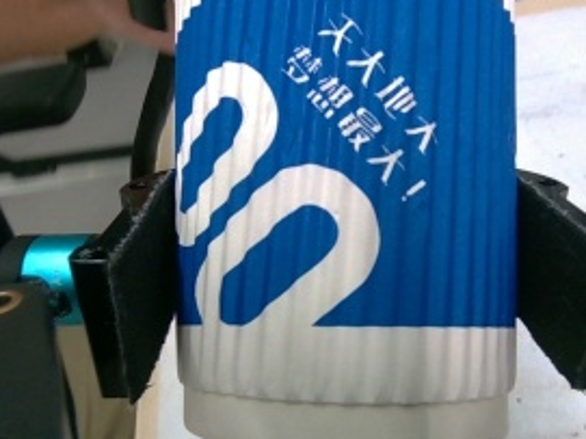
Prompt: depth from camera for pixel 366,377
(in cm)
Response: 7.6 cm.

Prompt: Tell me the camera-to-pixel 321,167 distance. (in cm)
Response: 8.0 cm.

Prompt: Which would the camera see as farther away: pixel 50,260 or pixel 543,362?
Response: Pixel 543,362.

